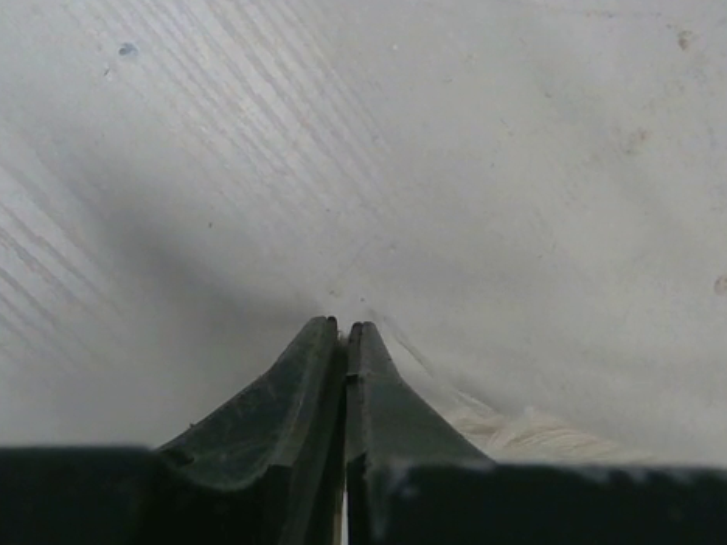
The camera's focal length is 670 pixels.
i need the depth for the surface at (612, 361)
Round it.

around 8 in

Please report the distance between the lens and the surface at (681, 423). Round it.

around 9 in

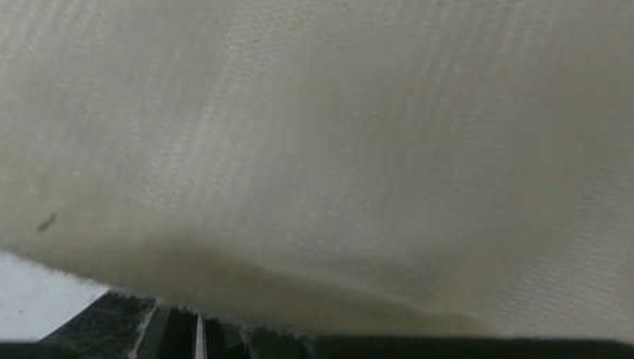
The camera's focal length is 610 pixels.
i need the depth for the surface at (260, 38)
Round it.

around 6 in

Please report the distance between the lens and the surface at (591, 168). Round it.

around 6 in

